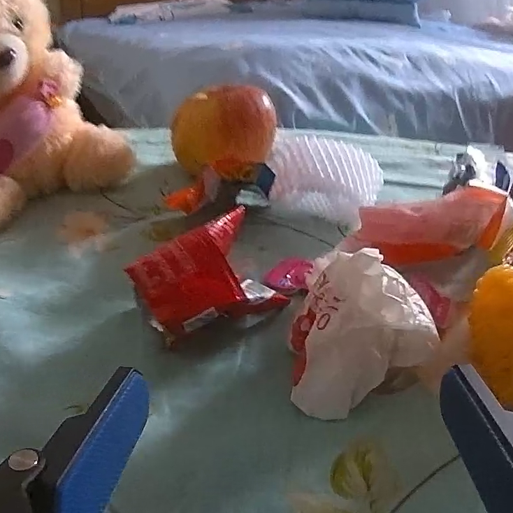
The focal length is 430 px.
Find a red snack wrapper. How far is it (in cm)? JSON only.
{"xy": [193, 275], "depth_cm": 17.8}
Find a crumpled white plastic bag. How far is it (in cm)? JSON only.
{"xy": [359, 328], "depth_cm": 15.7}
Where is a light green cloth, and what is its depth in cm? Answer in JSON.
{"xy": [217, 509], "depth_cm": 12.5}
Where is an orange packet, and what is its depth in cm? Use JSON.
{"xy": [427, 222], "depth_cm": 22.3}
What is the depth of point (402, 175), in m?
0.329
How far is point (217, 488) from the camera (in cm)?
13.2
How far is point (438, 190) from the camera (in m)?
0.315
